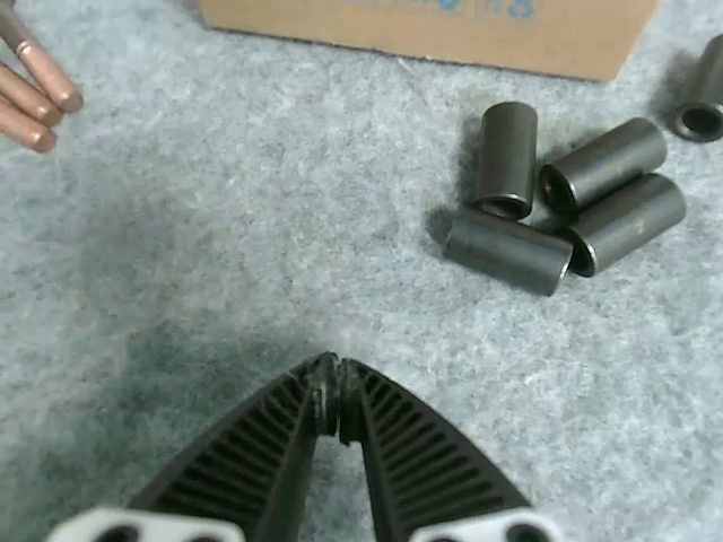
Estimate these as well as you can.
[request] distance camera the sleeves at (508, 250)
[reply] 149 millimeters
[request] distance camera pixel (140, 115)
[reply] 176 millimeters
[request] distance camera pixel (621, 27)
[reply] 170 millimeters
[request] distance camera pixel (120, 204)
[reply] 163 millimeters
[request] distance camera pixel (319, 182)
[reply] 165 millimeters
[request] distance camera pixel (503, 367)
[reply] 143 millimeters
